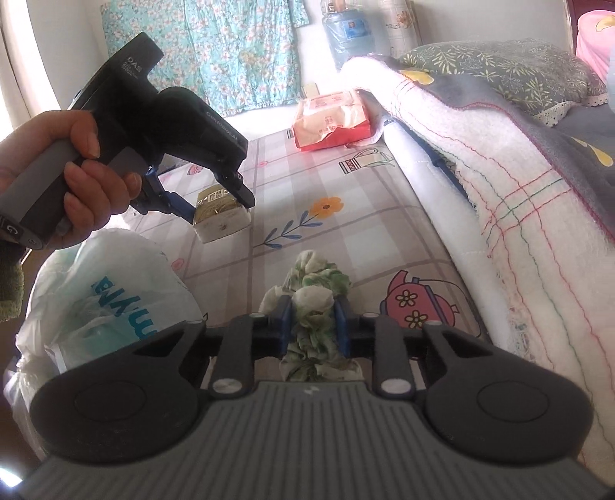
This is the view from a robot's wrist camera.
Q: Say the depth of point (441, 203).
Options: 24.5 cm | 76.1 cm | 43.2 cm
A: 24.5 cm
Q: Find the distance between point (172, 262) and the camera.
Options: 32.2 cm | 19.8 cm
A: 32.2 cm
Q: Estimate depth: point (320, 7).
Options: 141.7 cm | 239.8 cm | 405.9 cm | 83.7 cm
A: 141.7 cm
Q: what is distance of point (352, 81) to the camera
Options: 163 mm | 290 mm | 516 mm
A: 516 mm
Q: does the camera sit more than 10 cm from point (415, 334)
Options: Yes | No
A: No
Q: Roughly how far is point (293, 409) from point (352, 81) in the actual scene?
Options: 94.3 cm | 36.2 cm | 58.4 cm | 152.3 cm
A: 58.4 cm
